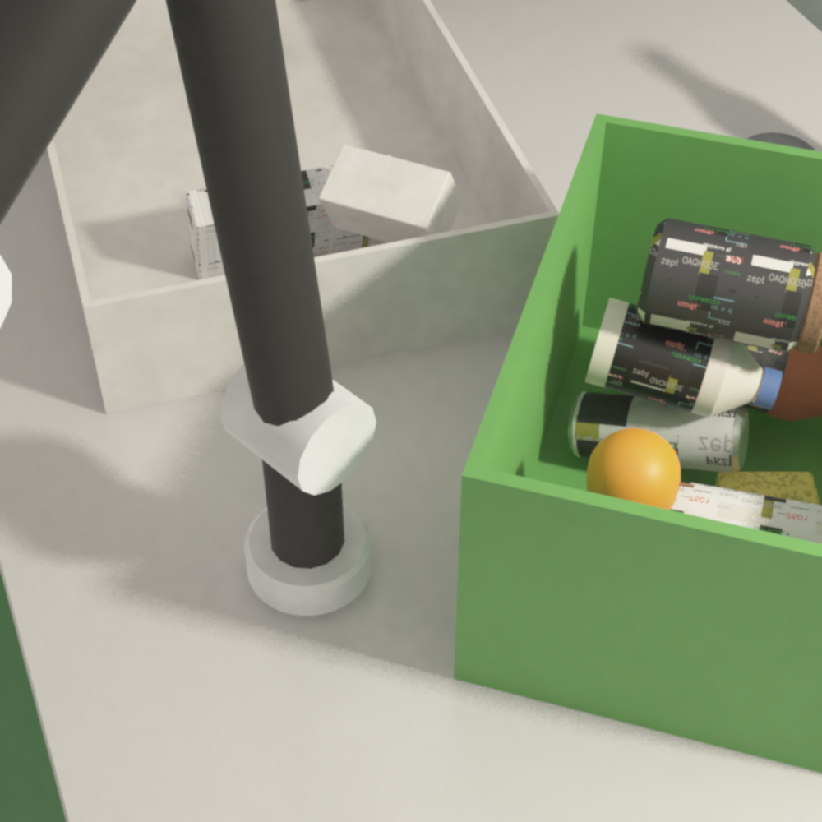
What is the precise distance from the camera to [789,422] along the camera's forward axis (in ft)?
3.987

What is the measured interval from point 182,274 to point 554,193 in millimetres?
377

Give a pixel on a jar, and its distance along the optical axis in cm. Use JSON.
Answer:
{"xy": [733, 287], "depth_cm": 100.9}

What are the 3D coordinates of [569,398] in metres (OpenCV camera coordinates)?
(0.135, -0.011, 1.234)

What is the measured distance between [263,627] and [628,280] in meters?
0.437

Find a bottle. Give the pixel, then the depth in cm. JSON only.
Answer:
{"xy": [676, 366], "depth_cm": 106.6}

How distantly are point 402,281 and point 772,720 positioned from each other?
0.475 m

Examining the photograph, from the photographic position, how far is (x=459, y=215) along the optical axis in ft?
4.615

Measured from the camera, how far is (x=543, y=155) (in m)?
1.481

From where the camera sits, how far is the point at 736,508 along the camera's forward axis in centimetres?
102.1

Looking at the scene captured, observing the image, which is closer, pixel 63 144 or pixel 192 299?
pixel 192 299

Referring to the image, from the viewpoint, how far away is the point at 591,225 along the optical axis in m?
1.197

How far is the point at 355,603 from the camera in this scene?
3.573 ft

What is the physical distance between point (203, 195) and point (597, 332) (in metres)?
0.369

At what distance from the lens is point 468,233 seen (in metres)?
1.205

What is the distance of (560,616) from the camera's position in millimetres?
954

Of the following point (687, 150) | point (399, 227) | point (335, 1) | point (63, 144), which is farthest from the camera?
point (335, 1)

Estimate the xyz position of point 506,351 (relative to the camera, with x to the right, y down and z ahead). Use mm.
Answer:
(84, -53, 1280)

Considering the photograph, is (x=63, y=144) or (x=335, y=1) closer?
(x=63, y=144)
